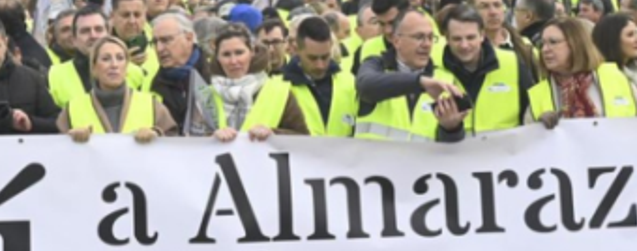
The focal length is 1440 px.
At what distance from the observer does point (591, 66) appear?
6554mm

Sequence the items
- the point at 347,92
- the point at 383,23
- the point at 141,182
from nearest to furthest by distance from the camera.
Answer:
the point at 141,182, the point at 347,92, the point at 383,23

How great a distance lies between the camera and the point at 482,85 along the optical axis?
6.54m

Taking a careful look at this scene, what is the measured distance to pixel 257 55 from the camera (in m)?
7.28

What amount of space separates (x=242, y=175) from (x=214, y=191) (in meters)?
0.13

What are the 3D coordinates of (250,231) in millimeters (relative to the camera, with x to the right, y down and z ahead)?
(-277, 428, 5847)

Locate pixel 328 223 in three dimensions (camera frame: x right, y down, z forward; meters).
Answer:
(0.04, 0.40, 5.89)

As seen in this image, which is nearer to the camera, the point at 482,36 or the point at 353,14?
the point at 482,36

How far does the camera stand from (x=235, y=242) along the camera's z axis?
230 inches

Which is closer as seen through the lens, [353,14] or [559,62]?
[559,62]

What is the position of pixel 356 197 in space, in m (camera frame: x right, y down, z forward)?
(0.16, 0.29, 5.94)

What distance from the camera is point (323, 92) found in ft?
22.7

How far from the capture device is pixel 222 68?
6899mm

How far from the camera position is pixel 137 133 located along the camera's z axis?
5864 mm

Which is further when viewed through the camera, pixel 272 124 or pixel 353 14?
pixel 353 14

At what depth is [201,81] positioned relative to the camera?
644cm

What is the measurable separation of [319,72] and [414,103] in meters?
0.74

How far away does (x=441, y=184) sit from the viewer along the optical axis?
5.98 meters

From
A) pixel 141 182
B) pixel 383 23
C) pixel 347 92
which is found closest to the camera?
pixel 141 182

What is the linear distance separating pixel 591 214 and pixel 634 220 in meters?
0.18

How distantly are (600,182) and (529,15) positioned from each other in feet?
10.4

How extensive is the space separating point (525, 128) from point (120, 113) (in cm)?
177

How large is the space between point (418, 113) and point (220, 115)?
87 centimetres
